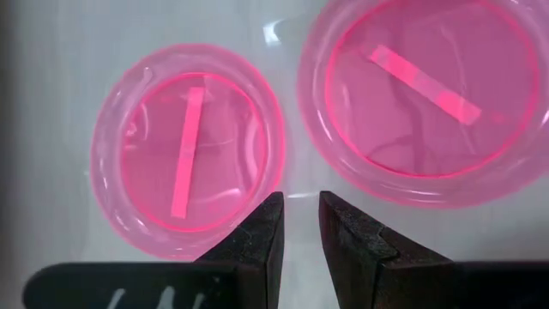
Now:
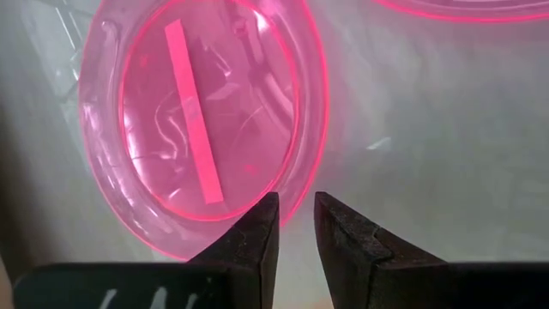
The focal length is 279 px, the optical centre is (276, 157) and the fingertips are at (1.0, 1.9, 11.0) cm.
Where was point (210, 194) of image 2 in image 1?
[177, 210]
